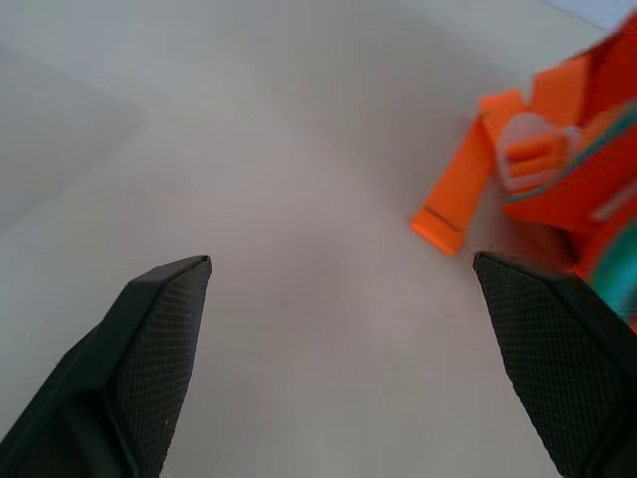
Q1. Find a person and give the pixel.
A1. There isn't a person in this view.

Q2. Estimate how far from the lens the point at [422, 236] is. Roughly is fine.
A2. Depth: 18 cm.

Q3. Find an orange strap and give the pixel.
A3. [461, 189]

